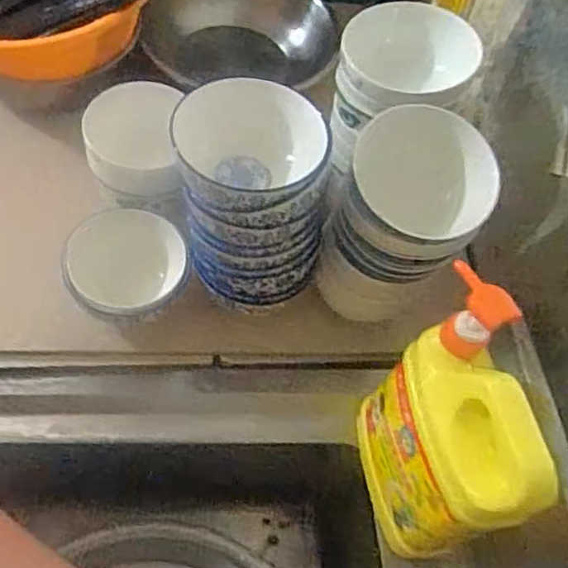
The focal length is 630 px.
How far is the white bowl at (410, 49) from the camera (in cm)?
59.6
